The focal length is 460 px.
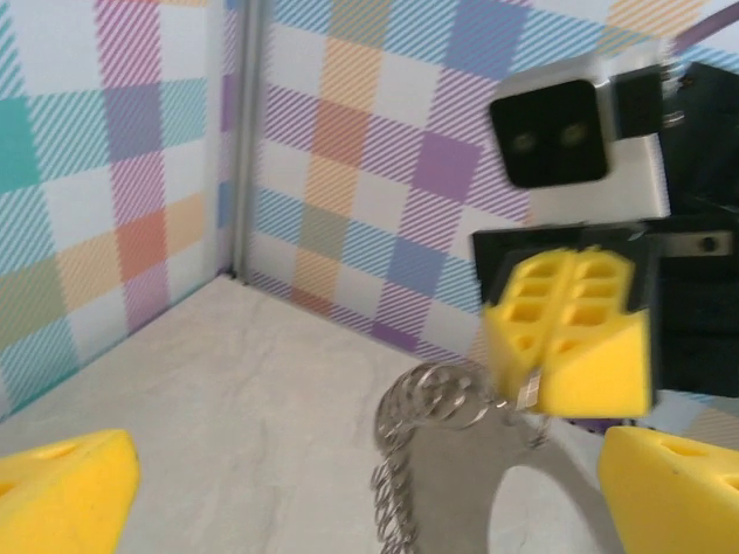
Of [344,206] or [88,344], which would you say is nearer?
[88,344]

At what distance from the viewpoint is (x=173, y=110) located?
2.037 ft

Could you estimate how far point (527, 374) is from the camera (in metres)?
0.133

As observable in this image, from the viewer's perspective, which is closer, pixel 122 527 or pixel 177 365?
pixel 122 527

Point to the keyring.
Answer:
[435, 401]

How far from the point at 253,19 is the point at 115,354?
520mm

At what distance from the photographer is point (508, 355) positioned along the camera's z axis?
144 millimetres

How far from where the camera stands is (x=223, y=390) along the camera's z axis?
618 millimetres

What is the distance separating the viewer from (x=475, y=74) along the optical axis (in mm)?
616

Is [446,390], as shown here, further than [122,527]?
Yes

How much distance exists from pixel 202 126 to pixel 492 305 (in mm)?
649

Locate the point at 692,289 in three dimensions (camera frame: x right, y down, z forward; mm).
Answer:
(122, 5, 173)

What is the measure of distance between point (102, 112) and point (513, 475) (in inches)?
26.51

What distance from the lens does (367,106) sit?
688mm

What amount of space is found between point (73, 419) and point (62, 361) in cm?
9.2

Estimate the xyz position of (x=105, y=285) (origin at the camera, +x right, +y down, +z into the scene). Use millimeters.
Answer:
(-358, 12, 614)

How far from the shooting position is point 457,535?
0.166 metres

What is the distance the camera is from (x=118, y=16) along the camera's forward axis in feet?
1.632
